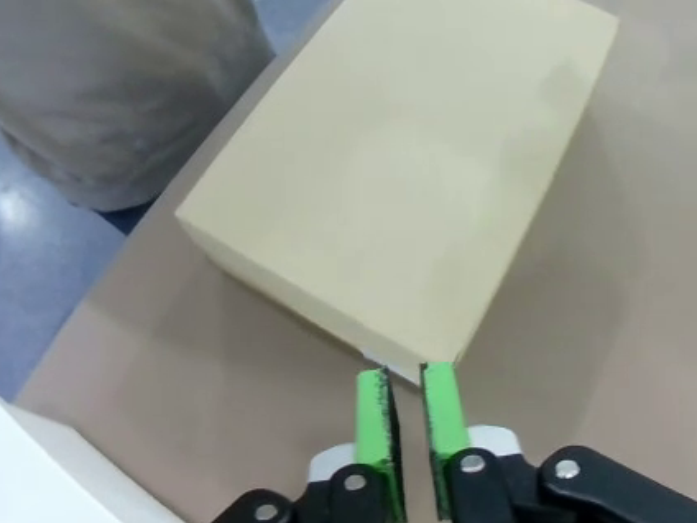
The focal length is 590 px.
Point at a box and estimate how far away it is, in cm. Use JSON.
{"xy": [405, 147], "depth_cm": 41.4}
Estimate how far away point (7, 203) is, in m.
1.473
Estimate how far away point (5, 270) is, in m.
1.401
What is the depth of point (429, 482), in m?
0.435
